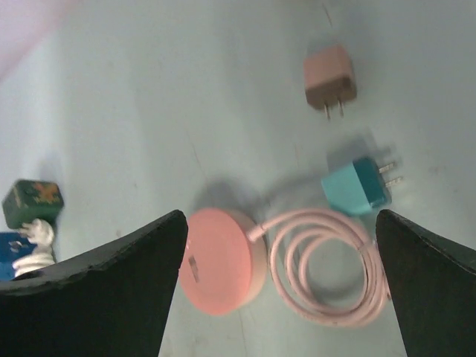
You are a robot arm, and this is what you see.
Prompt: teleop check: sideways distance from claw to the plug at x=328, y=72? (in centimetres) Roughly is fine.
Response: right: 4 cm

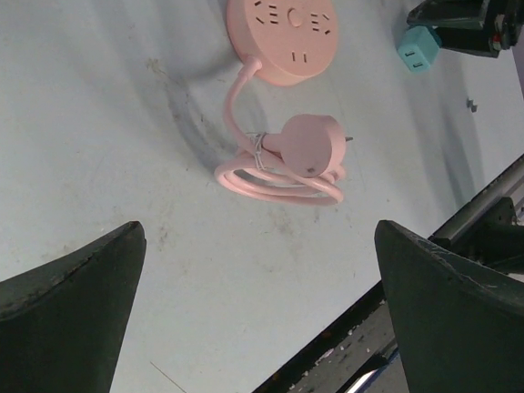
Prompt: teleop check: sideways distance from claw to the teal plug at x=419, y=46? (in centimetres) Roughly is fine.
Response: right: 18 cm

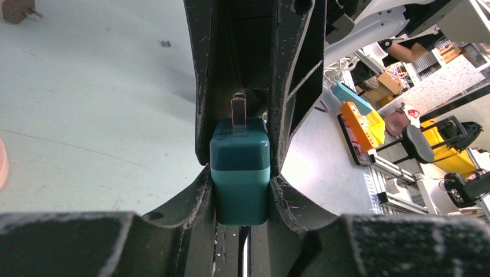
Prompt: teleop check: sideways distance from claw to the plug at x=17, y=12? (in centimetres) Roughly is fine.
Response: left: 29 cm

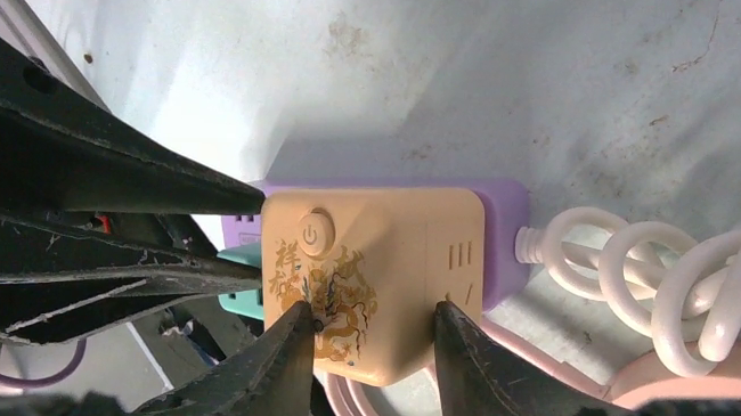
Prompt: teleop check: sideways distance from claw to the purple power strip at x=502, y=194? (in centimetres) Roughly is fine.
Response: right: 5 cm

